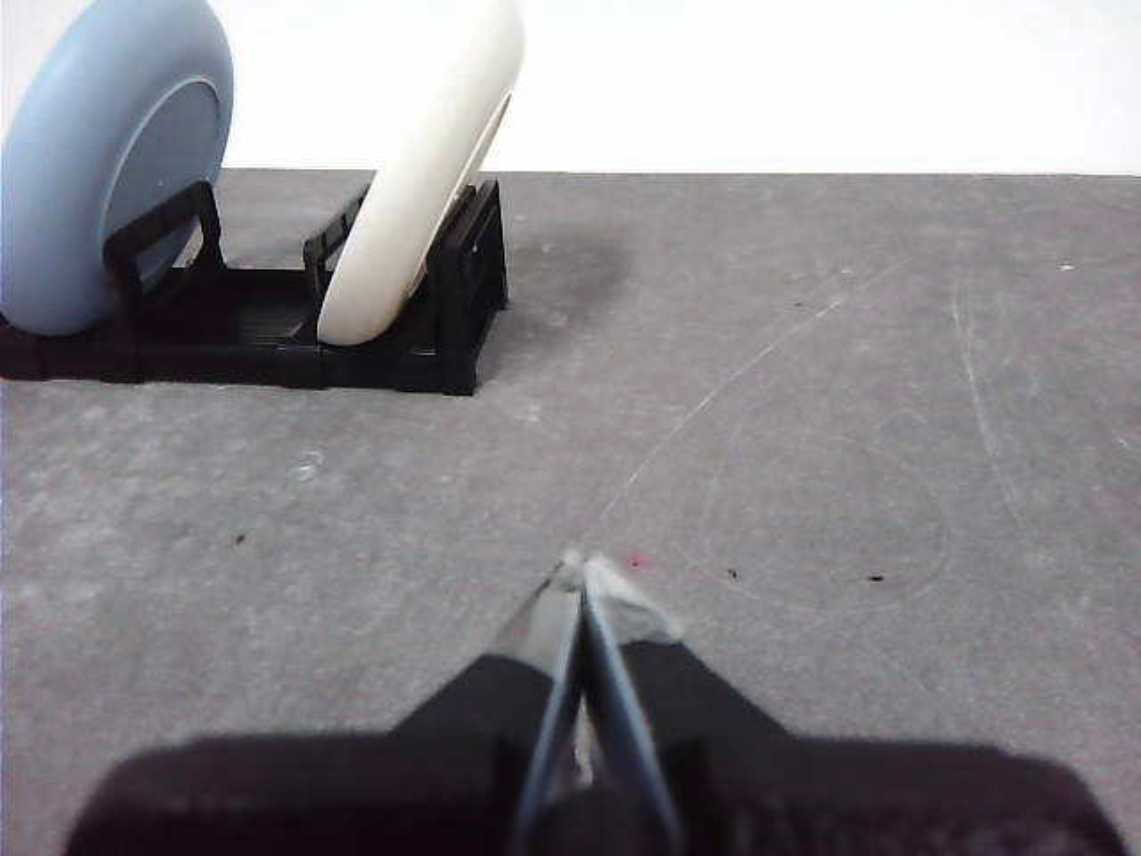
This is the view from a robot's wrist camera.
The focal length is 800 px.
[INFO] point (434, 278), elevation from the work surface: 0.06 m
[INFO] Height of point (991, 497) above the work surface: 0.00 m
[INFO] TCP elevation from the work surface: 0.12 m
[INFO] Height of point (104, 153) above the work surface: 0.12 m
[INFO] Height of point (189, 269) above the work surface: 0.03 m
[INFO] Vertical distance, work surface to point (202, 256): 0.03 m
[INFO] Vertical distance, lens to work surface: 0.22 m
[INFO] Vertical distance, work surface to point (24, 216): 0.11 m
